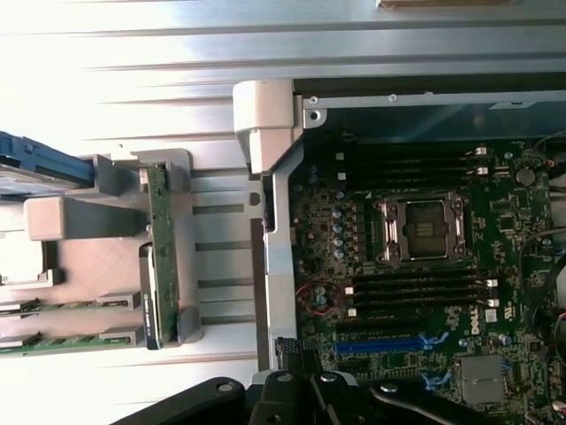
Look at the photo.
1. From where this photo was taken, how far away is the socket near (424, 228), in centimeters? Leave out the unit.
36.3
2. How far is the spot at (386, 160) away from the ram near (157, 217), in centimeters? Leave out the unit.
23.3
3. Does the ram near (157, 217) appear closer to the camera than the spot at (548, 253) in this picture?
yes
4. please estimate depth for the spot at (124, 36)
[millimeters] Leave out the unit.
386
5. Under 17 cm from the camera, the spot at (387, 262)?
no
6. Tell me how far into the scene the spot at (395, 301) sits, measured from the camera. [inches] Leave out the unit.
14.2
